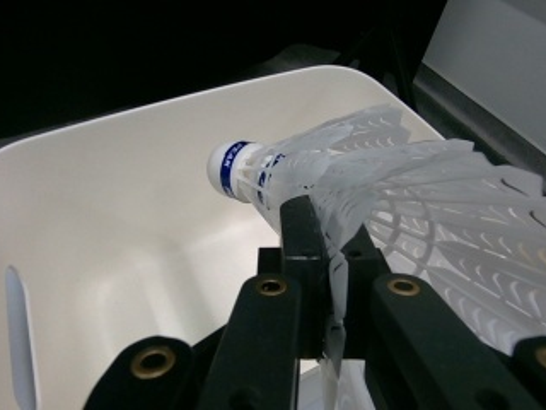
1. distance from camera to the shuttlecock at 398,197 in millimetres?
Close to 129 millimetres.
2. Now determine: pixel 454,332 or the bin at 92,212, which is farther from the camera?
The bin at 92,212 is the more distant one.
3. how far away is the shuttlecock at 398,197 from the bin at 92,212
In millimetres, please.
220 millimetres
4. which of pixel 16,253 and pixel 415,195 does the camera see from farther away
Pixel 16,253 is the farther one.
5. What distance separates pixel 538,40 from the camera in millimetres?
I'd estimate 1142 millimetres.
